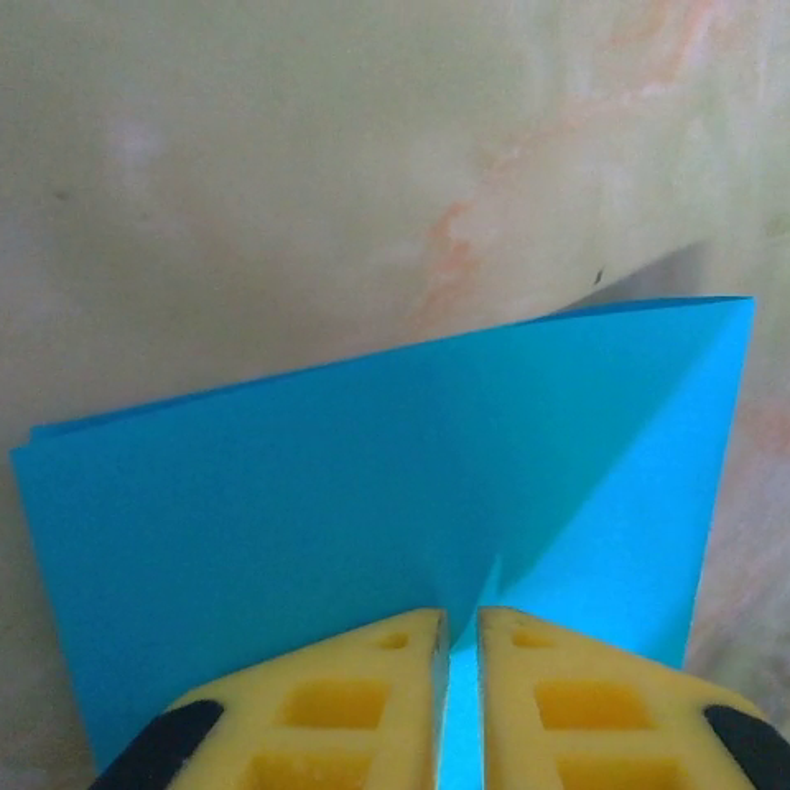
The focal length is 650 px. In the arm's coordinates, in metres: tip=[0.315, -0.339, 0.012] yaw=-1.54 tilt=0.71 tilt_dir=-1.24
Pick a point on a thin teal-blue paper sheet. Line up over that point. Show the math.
Thin teal-blue paper sheet: at (529, 464)
Spot straight below the gripper: (458, 596)
Offset right in the image ≈ 0.010 m
Offset up in the image ≈ 0.020 m
Image right, in the arm's axes = (cos(yaw), sin(yaw)) = (cos(-1.54), sin(-1.54)) = (0.031, -1.000)
Image up, in the arm's axes = (-sin(yaw), cos(yaw)) = (1.000, 0.031)
Move = offset right × image right + offset up × image up = 0.010 × (0.031, -1.000) + 0.020 × (1.000, 0.031) = (0.020, -0.009) m
Goal = tip + move = (0.315, -0.339) + (0.020, -0.009) = (0.335, -0.348) m
Length of the move = √(0.020² + (-0.009)²) = 0.022 m
Lined up before moving (within 0.02 m)? 0.022 ≥ 0.02, so no
